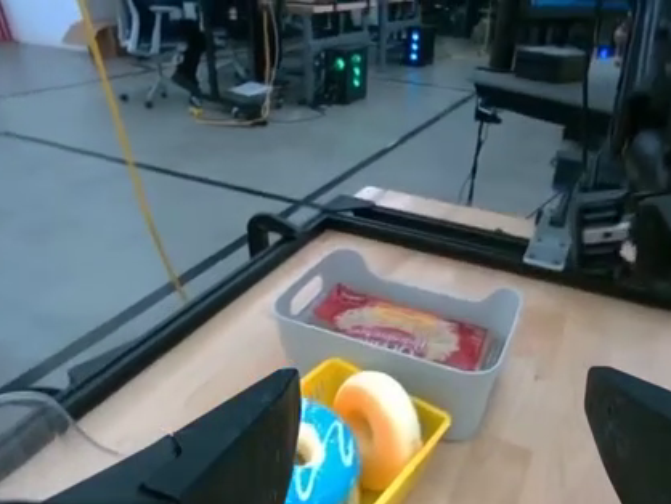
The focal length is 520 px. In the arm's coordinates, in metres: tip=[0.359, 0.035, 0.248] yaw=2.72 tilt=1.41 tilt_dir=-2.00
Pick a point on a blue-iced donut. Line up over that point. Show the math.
Blue-iced donut: pixel (326, 472)
Spot straight below the gripper: below the image
Offset right in the image ~ -0.037 m
Offset up in the image ~ 0.137 m
Image right, in the arm's axes = (cos(yaw), sin(yaw)) = (cos(2.72), sin(2.72)) = (-0.912, 0.409)
Image up, in the arm's axes = (-sin(yaw), cos(yaw)) = (-0.409, -0.912)
Move = offset right * image right + offset up * image up = -0.037 * (-0.912, 0.409) + 0.137 * (-0.409, -0.912) = (-0.022, -0.140) m
Target = tip + move = (0.359, 0.035) + (-0.022, -0.140) = (0.337, -0.105) m
Length of the move = sqrt((-0.022)**2 + (-0.140)**2) = 0.142 m
Already lined up (within 0.02 m)? 0.142 >= 0.02, so no
